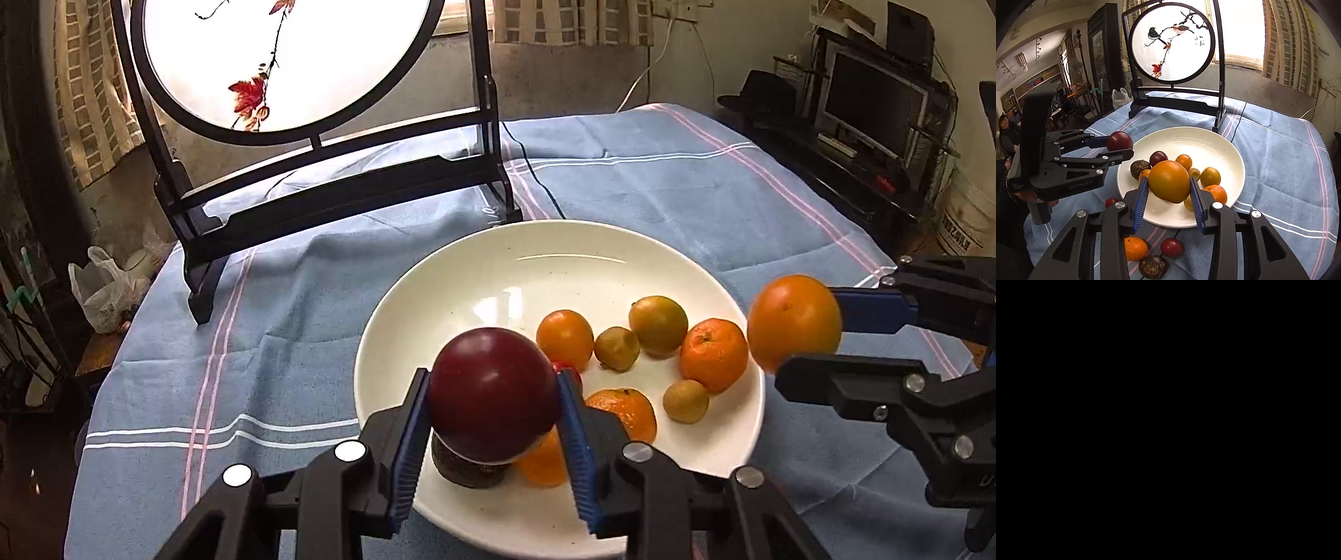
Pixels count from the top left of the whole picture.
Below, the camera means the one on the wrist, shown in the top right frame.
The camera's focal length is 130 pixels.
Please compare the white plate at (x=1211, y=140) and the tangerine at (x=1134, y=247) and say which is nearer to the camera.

The tangerine

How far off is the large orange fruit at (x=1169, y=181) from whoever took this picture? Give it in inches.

4.1 in

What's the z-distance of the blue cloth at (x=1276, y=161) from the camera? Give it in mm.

256 mm

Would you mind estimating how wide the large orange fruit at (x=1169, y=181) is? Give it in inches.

1.4 in

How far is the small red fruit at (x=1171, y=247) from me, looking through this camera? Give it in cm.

14.5 cm

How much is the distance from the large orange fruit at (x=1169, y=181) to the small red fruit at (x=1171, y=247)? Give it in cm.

11.9 cm

